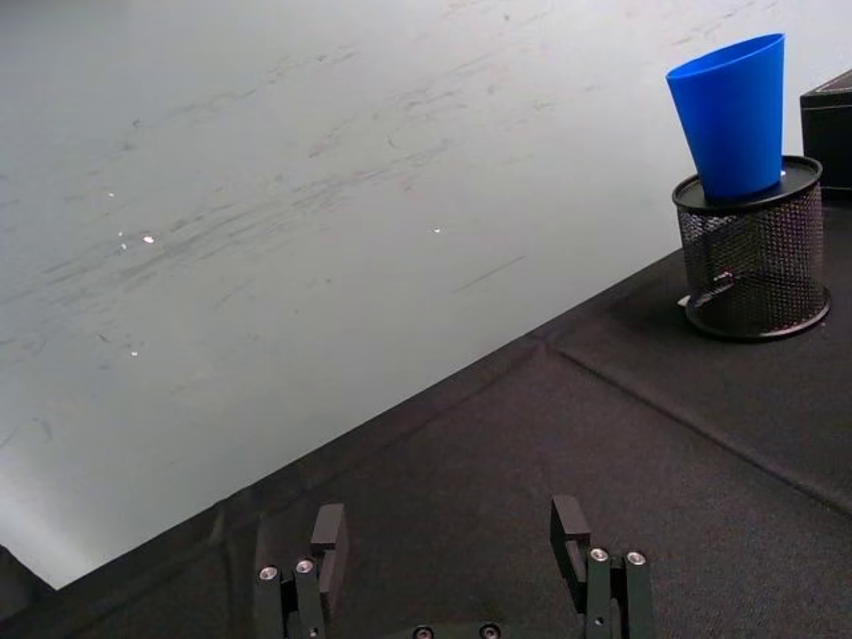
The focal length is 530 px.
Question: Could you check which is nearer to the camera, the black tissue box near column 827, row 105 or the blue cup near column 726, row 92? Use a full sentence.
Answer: Comparing the black tissue box near column 827, row 105 with the blue cup near column 726, row 92, the nearer to the camera is the blue cup.

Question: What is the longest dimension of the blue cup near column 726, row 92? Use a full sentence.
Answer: The real-world length of the blue cup near column 726, row 92 comes to approximately 9.3 centimeters.

